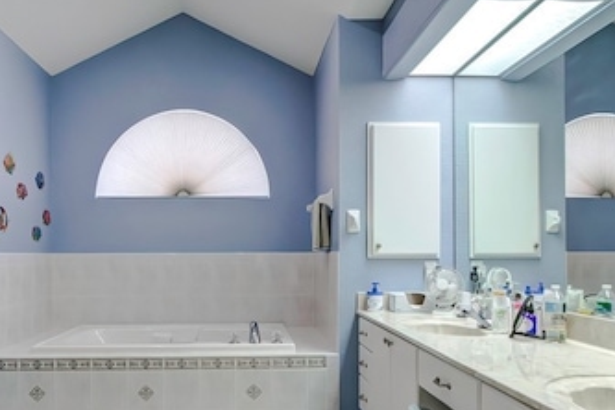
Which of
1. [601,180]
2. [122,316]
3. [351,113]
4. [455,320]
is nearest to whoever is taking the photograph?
[601,180]

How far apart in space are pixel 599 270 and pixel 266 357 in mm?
1857

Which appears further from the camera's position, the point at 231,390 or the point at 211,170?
the point at 211,170

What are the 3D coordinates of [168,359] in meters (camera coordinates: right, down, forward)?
(-0.87, 0.97, 2.82)

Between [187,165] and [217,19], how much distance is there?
1.20m

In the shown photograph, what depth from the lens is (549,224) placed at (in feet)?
7.03

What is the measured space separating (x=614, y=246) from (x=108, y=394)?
2685 millimetres

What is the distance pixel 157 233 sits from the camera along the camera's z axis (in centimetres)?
396

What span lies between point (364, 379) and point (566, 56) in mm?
1924

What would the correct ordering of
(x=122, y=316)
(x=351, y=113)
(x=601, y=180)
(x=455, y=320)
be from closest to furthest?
(x=601, y=180) < (x=455, y=320) < (x=351, y=113) < (x=122, y=316)

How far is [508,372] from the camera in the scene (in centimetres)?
146

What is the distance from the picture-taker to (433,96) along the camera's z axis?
3.18 metres

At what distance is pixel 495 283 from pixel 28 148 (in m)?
3.33

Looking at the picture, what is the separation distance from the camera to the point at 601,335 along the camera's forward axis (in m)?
1.83

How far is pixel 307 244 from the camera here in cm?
411

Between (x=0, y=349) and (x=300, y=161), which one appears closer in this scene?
(x=0, y=349)

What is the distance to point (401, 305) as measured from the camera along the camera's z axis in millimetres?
2897

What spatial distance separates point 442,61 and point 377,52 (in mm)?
444

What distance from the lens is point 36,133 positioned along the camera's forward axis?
141 inches

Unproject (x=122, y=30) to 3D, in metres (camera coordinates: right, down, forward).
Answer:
(-1.53, -1.41, 3.92)

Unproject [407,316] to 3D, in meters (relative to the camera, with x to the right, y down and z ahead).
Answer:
(0.56, 0.65, 2.75)

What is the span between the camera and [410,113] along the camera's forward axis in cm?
317

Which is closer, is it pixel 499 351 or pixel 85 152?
pixel 499 351
